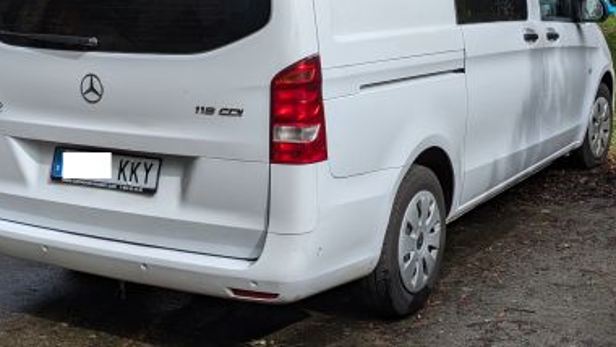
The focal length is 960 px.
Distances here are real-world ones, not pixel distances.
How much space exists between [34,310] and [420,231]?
1872 millimetres

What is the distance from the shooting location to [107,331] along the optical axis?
173 inches

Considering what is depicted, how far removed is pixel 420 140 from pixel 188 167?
1.10m

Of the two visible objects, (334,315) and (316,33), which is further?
(334,315)

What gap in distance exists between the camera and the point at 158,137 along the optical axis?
12.3ft

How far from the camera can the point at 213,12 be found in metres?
3.65

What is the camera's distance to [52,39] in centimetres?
394

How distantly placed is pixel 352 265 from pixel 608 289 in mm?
1581

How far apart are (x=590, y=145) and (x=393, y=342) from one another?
143 inches

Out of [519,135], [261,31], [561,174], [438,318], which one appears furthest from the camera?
[561,174]

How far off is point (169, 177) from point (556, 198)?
11.8 ft

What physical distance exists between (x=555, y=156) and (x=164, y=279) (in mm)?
3377

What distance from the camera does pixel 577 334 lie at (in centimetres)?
421

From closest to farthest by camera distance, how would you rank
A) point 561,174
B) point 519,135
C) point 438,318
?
point 438,318, point 519,135, point 561,174

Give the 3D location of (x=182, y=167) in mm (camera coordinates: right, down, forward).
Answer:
(-487, -23, 3750)

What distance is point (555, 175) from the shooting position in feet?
23.5

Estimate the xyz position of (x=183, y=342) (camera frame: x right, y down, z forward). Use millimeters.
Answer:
(-537, 732, 4233)

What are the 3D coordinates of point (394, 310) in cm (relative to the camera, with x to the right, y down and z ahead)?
(38, 60, 428)

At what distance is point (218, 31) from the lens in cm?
363

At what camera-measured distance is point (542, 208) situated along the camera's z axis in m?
6.32

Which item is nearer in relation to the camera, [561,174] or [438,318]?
[438,318]

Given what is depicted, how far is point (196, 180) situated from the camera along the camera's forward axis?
3707 mm

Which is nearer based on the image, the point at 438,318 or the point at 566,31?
the point at 438,318
